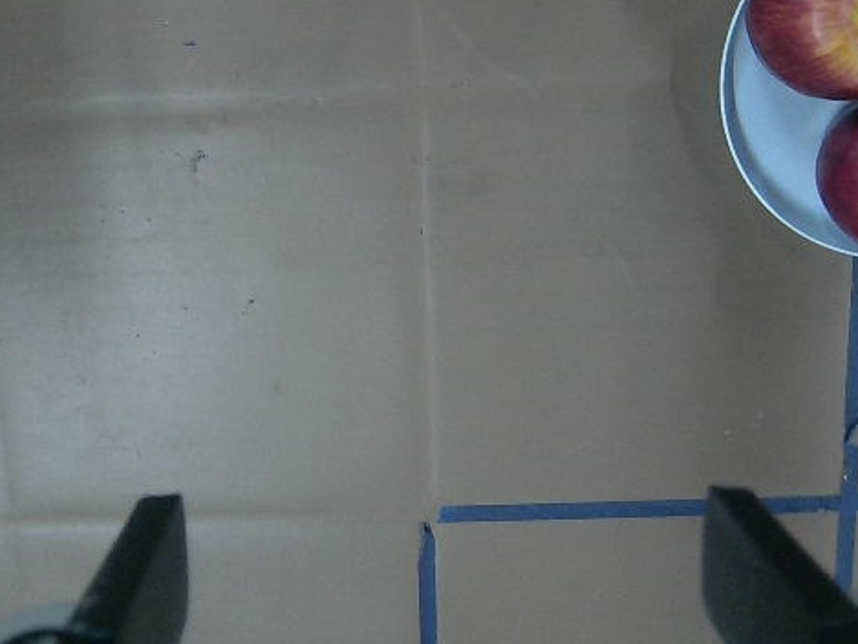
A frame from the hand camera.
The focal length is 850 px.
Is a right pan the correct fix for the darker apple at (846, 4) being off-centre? Yes
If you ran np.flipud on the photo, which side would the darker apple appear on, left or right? Right
